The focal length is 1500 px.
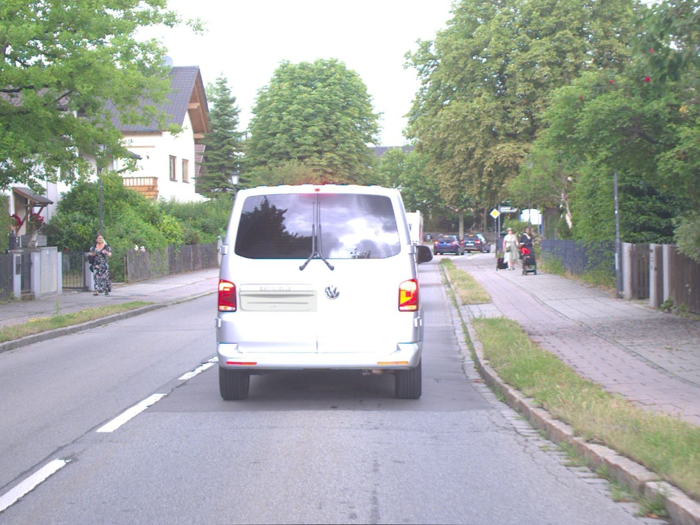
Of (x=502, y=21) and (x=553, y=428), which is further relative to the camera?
(x=502, y=21)

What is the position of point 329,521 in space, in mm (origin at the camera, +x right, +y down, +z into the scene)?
(-108, 1359, 7927)

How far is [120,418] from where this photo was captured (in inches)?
496

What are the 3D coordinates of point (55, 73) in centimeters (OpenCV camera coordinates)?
(-580, -370, 2947)

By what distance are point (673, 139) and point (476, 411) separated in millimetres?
8057

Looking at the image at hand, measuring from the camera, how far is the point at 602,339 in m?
19.4

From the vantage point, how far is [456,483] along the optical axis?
29.9 ft

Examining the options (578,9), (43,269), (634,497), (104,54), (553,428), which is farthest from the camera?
(578,9)

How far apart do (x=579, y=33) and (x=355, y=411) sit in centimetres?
4971

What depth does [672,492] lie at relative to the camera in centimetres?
804

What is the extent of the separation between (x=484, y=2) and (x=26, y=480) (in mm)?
56300

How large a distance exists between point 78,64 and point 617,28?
118ft

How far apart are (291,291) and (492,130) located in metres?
49.5

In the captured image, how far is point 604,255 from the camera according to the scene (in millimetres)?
37252

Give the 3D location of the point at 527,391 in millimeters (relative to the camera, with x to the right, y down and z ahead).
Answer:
(1593, 1155, 13491)

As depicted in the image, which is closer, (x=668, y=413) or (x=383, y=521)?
(x=383, y=521)

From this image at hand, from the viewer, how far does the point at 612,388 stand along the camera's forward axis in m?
13.4

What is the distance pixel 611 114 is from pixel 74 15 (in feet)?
50.2

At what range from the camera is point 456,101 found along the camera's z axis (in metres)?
66.3

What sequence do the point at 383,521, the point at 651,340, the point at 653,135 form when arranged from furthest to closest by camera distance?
the point at 653,135
the point at 651,340
the point at 383,521

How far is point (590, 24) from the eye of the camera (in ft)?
198

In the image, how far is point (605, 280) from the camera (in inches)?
1462

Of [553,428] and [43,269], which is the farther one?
[43,269]
